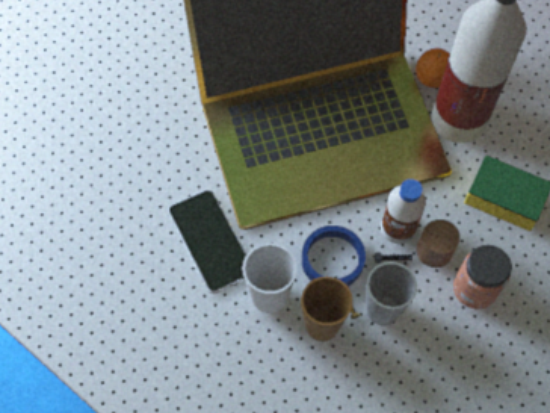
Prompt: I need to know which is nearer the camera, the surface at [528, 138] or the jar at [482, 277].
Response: The jar at [482, 277]

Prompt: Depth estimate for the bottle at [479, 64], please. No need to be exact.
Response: About 1.3 m

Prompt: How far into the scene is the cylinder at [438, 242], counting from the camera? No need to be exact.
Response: About 1.3 m

